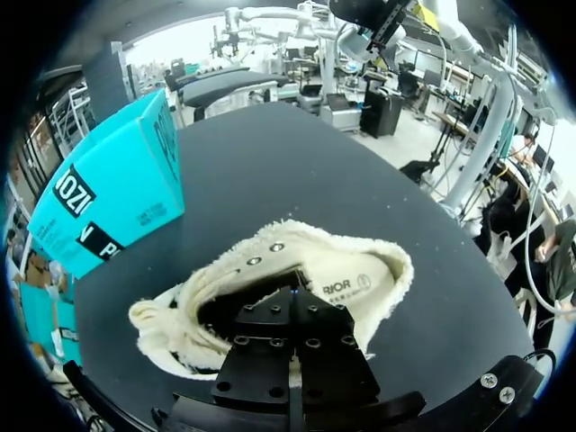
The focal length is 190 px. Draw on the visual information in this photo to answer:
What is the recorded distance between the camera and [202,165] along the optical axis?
32.7 cm

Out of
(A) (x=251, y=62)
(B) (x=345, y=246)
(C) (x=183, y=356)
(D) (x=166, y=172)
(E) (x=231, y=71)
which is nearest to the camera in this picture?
(C) (x=183, y=356)

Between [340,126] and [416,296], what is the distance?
6.455ft

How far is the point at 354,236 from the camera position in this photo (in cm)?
22.7

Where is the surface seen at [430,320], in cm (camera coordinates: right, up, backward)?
(15.7, -11.4, -15.2)

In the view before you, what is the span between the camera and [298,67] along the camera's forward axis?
9.123ft

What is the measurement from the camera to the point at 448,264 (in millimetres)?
194

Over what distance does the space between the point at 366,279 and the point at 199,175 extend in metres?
0.31

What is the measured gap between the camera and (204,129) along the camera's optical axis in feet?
1.45

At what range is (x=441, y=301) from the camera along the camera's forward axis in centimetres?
16.4

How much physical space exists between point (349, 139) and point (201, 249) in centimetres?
37.3

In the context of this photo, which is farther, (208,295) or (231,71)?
(231,71)

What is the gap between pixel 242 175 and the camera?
301mm

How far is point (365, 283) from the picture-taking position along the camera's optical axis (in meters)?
0.16

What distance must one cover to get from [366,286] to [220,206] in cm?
21.6

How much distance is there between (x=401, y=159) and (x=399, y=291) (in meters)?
1.99

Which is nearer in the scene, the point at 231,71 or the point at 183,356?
the point at 183,356

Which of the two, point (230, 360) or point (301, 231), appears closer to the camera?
point (230, 360)

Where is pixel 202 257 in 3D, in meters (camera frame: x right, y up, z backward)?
(-0.110, -0.044, -0.209)

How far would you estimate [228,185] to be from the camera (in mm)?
286

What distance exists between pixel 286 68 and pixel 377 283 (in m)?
3.82

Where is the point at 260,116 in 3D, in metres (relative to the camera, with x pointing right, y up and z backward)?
(-0.093, 0.296, -0.476)

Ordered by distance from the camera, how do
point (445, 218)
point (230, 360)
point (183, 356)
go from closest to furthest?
1. point (230, 360)
2. point (183, 356)
3. point (445, 218)
